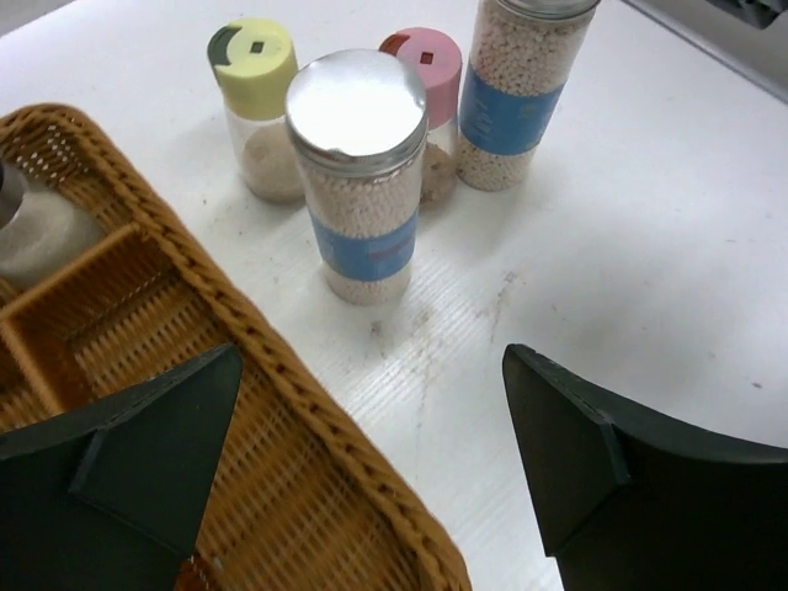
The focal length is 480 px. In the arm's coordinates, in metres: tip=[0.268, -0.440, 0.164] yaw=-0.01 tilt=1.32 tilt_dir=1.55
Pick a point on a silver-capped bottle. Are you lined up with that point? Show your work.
Silver-capped bottle: pixel (357, 172)
Going straight down, the gripper lands at: (376, 436)
Error right in the image: about -0.006 m
Error up in the image: about 0.079 m
Image right, in the arm's axes = (cos(yaw), sin(yaw)) = (cos(-0.01), sin(-0.01)) = (1.000, -0.010)
Image up, in the arm's axes = (-sin(yaw), cos(yaw)) = (0.010, 1.000)
Move = error right * image right + error up * image up = -0.006 * (1.000, -0.010) + 0.079 * (0.010, 1.000) = (-0.005, 0.079) m
New position = tip + move = (0.268, -0.440) + (-0.005, 0.079) = (0.263, -0.361) m
Length of the move = sqrt((-0.005)^2 + 0.079^2) = 0.079 m
Lined up (within 0.02 m)? 0.079 >= 0.02, so no
